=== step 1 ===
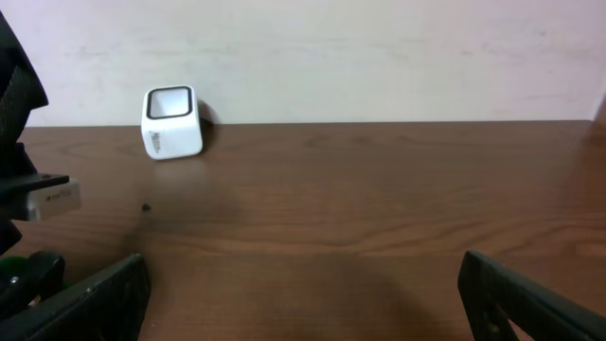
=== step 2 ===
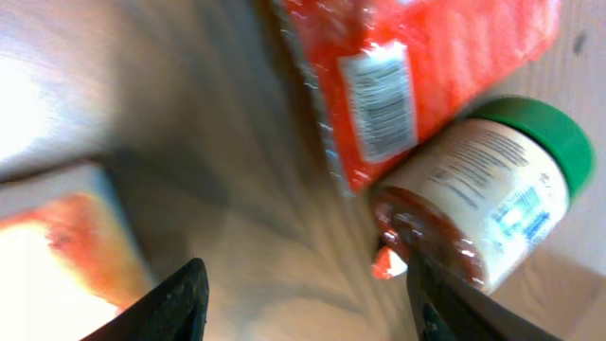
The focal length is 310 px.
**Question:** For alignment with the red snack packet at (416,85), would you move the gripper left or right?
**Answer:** Going by the photo, right.

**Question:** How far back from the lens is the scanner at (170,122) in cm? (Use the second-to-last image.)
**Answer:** 47.7 cm from the camera.

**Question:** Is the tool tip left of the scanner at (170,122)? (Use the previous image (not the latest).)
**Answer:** No

